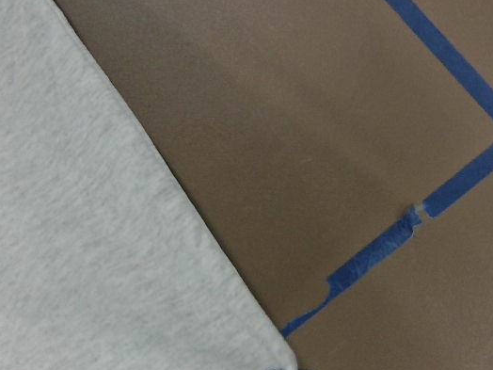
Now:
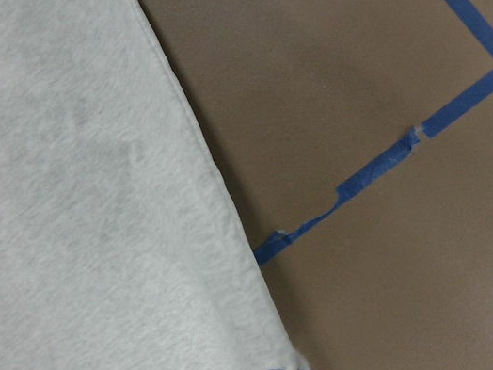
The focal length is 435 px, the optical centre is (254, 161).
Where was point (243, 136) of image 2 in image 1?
[217, 218]
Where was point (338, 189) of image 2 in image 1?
[329, 280]
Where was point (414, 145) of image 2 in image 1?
[415, 226]
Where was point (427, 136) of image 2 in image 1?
[430, 216]
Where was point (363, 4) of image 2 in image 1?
[351, 66]
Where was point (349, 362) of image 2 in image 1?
out of view
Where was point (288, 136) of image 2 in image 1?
[269, 217]
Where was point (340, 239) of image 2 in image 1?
[333, 340]
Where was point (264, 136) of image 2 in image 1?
[242, 216]
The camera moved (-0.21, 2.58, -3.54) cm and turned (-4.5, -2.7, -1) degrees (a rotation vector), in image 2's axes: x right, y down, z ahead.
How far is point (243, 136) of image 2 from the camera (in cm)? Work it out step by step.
Match in image 1: (217, 218)
Lens distortion: small
Without the rotation = (217, 218) rotated by (4.5, 2.7, 1) degrees = (237, 183)
Disparity in y = 183 - 136 = 47 px
Pixels from centre = 183 - 161 = 22 px
Depth = (focal length * move down - pixels from centre * move ahead) / disparity = (435 * 2.58 - 22 * (-3.54)) / 47 = (1122.3 - (-77.88)) / 47 = 1200.18 / 47 = 25.5 cm
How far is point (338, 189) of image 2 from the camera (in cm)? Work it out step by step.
Match in image 1: (329, 280)
Lens distortion: small
Without the rotation = (329, 280) rotated by (4.5, 2.7, 1) degrees = (347, 246)
Disparity in y = 246 - 189 = 57 px
Pixels from centre = 246 - 161 = 85 px
Depth = (focal length * move down - pixels from centre * move ahead) / disparity = (435 * 2.58 - 85 * (-3.54)) / 57 = (1122.3 - (-300.9)) / 57 = 1423.2 / 57 = 25.0 cm
